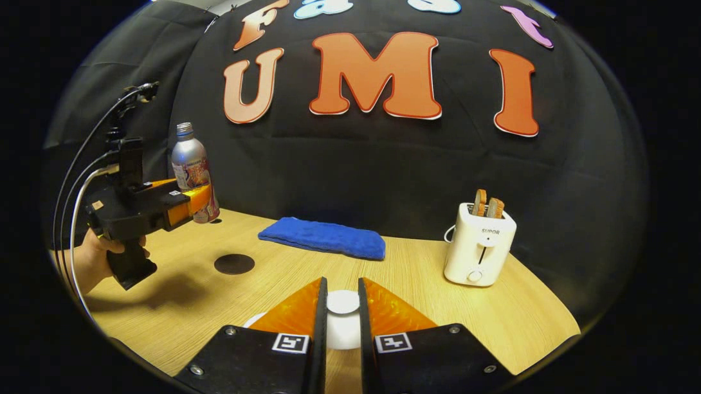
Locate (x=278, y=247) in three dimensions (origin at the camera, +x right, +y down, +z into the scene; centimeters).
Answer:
(-19.6, 15.9, 53.0)

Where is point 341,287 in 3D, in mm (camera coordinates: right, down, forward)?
(-15, 205, 374)

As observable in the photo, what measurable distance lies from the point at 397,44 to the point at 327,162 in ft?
1.545

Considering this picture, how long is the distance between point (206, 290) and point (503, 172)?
76.4 cm

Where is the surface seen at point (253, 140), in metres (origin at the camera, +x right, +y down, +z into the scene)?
(-0.353, -0.233, 0.664)

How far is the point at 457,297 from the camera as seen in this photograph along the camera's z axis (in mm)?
318

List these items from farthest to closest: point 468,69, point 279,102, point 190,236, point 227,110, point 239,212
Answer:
point 239,212 → point 227,110 → point 279,102 → point 190,236 → point 468,69

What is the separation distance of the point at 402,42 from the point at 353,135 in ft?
1.198

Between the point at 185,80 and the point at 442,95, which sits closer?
the point at 442,95

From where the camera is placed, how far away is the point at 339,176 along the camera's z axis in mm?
613

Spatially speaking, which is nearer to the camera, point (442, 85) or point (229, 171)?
point (442, 85)

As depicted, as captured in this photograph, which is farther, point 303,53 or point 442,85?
point 303,53

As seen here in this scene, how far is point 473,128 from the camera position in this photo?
1.445ft

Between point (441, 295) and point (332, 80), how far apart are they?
27.07 inches

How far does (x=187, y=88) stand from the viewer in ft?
2.232

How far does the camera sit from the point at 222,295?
0.286 meters

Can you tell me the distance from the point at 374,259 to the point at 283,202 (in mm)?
393

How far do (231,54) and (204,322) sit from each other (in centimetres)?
106.5

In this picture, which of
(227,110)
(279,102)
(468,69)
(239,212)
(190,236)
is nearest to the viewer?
(468,69)

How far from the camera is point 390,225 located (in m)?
0.619

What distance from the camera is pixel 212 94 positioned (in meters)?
0.655

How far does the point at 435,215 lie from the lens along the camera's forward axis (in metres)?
0.563

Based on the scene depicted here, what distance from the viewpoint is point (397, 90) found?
478 mm
